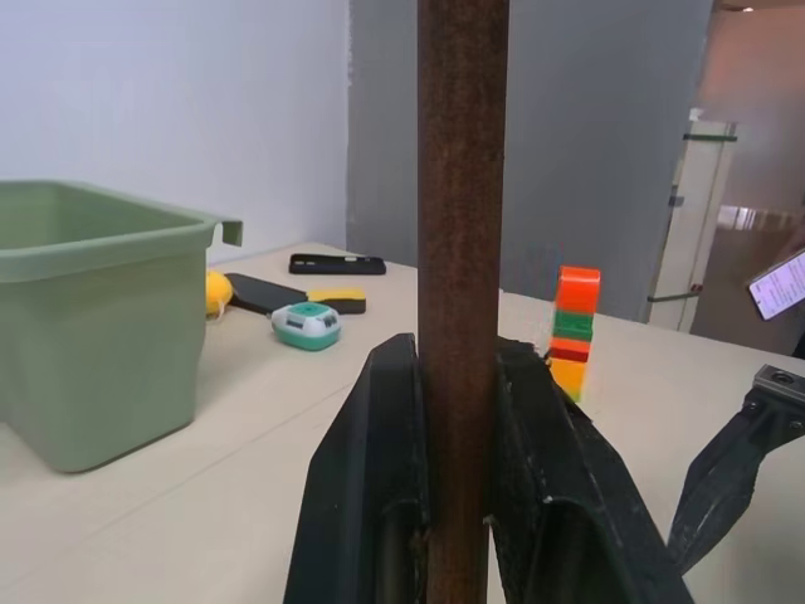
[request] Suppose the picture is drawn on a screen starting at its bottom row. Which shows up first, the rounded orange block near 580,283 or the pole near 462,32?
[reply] The rounded orange block
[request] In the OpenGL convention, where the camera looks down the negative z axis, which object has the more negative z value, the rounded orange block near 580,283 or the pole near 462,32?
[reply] The rounded orange block
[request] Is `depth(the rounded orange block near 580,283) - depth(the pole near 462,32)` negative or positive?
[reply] Positive
